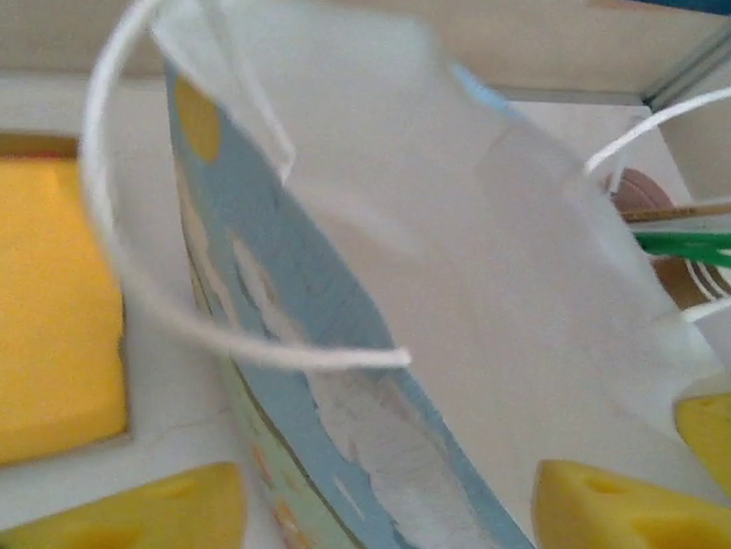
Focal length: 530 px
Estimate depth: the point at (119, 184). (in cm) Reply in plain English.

The depth is 42.6 cm.

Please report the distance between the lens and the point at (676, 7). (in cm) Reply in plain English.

Around 61.7 cm.

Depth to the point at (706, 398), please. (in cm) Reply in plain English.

19.2 cm from the camera.

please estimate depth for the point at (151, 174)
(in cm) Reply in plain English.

Somewhere near 44.0 cm.

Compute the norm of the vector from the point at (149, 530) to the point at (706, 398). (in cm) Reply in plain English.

My estimate is 20.0 cm.

